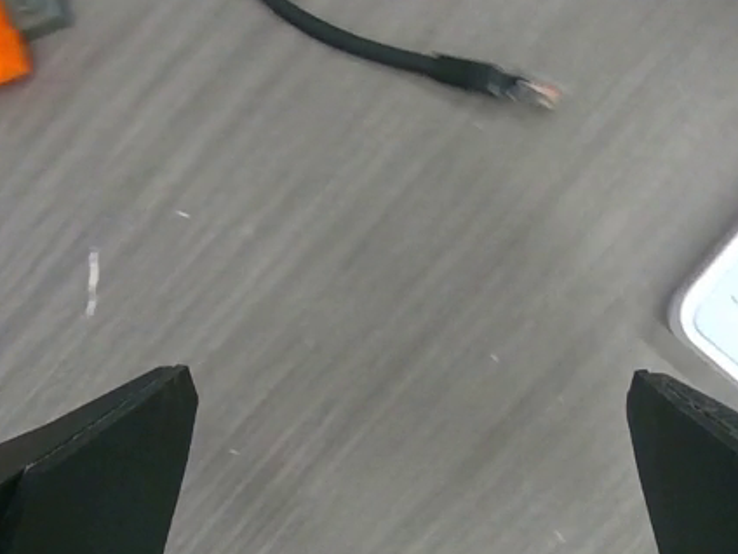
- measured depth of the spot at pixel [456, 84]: 0.243 m
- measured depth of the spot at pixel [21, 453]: 0.102 m
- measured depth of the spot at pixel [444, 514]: 0.249 m
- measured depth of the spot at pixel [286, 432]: 0.262 m
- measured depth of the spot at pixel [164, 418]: 0.135 m
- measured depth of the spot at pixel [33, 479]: 0.093 m
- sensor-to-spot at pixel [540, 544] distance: 0.243 m
